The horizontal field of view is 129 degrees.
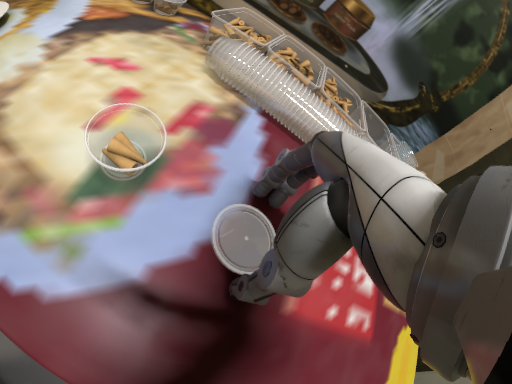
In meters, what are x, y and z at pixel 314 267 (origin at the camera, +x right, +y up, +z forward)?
(0.025, -0.032, 0.091)

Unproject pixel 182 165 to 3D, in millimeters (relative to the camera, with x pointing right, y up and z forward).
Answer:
(-68, 25, 201)

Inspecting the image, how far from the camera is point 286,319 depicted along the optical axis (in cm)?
18.6

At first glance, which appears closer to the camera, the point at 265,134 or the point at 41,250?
the point at 41,250

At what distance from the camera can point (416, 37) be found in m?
0.291

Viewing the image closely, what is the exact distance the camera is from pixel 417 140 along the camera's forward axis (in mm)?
451

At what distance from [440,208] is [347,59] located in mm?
460

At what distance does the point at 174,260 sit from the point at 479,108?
0.652m

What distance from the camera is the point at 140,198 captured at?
0.166 m

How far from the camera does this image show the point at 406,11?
0.263 meters

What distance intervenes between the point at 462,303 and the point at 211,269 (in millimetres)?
170

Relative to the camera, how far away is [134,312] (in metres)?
0.126

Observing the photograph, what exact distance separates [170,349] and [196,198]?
127 mm

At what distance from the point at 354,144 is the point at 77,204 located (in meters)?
0.187

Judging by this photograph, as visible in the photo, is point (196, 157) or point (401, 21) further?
point (401, 21)

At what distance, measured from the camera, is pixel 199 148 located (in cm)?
22.0

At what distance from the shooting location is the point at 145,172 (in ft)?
0.584

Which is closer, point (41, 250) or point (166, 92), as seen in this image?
point (41, 250)

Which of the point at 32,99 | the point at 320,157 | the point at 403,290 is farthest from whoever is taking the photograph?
the point at 32,99

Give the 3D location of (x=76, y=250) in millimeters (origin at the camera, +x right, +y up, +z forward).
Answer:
(-127, -41, 121)

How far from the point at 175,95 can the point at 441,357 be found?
11.33 inches

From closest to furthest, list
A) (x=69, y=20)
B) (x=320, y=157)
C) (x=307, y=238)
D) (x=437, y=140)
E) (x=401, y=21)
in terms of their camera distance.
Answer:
1. (x=307, y=238)
2. (x=320, y=157)
3. (x=69, y=20)
4. (x=401, y=21)
5. (x=437, y=140)

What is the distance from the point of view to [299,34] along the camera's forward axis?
0.379 metres
